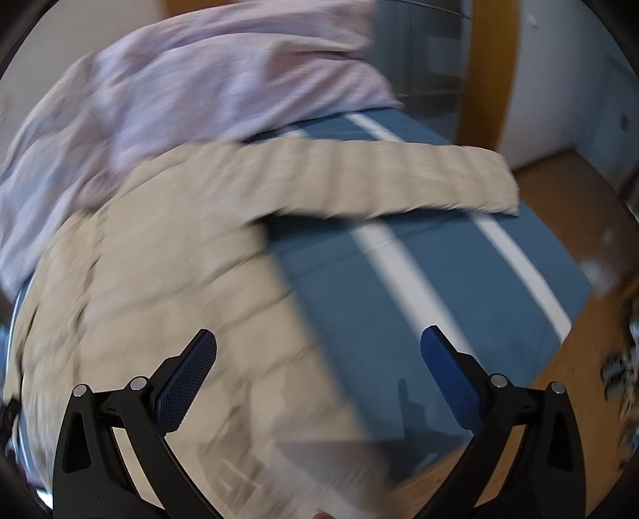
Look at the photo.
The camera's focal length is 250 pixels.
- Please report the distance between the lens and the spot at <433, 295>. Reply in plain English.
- Measured from the camera, the spot at <433, 295> is 7.1 in away.
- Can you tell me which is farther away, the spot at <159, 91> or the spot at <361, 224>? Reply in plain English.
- Comparing the spot at <159, 91> with the spot at <361, 224>, the object at greater depth is the spot at <159, 91>.
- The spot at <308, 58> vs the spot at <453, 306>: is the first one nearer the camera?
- no
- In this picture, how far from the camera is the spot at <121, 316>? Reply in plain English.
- The estimated depth of the spot at <121, 316> from the camera is 6.5 in.
